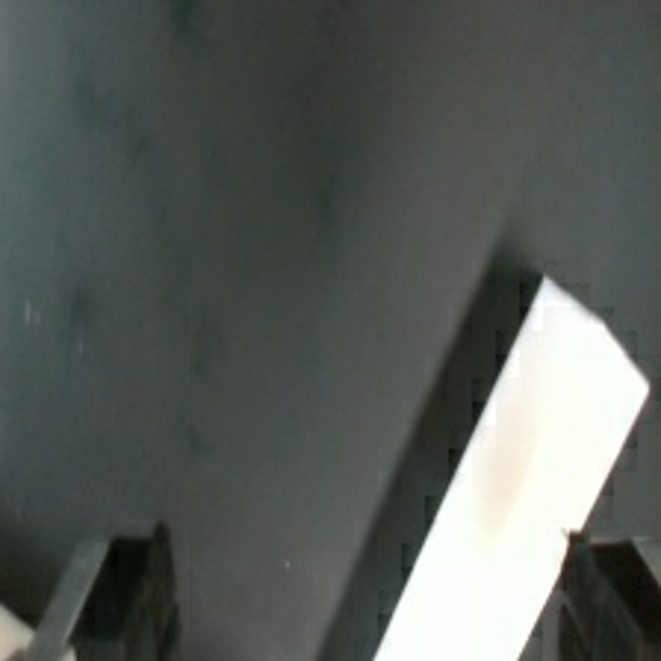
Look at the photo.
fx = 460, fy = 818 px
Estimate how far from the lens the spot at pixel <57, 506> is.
Approximately 15.3 centimeters.
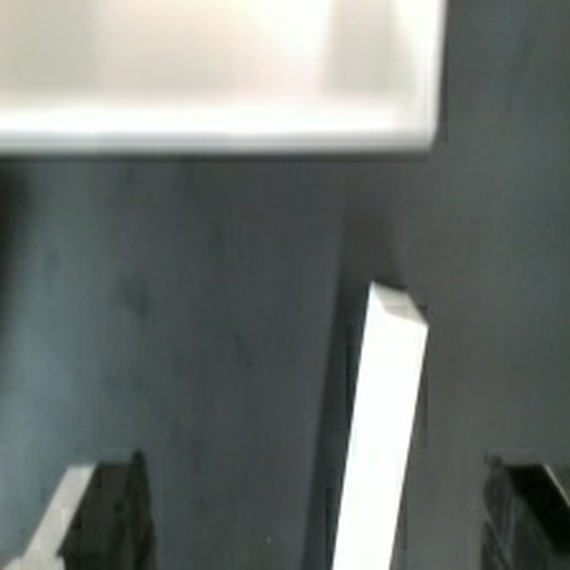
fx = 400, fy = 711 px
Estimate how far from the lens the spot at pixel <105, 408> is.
Approximately 22.5 centimeters.
